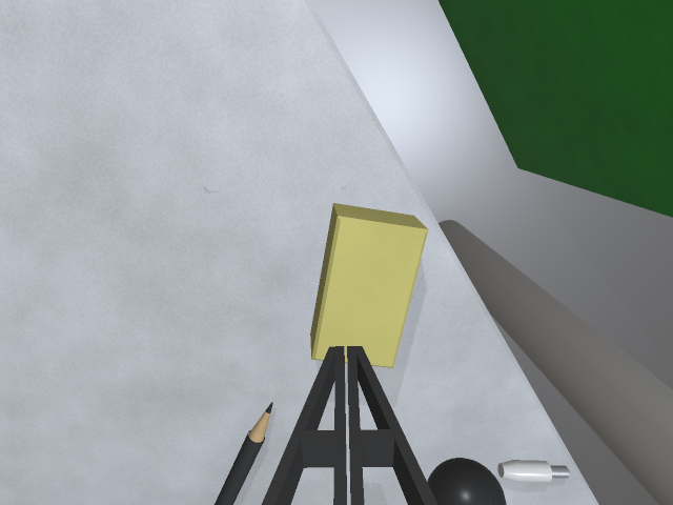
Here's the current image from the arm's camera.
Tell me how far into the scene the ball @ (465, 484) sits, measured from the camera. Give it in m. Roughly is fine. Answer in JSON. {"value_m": 0.18}
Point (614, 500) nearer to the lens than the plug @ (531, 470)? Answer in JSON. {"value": false}
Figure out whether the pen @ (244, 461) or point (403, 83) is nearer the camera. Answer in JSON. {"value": "pen @ (244, 461)"}
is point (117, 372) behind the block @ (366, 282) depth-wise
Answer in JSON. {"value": true}
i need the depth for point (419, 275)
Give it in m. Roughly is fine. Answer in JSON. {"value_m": 0.18}
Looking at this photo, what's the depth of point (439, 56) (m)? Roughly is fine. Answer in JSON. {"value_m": 0.93}
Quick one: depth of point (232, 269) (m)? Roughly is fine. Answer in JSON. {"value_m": 0.17}
